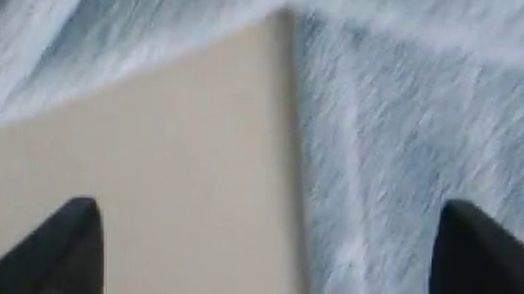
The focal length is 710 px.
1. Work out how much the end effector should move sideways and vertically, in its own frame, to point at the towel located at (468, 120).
74 millimeters right; 44 millimeters down
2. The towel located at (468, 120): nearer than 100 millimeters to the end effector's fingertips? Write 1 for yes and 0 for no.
0
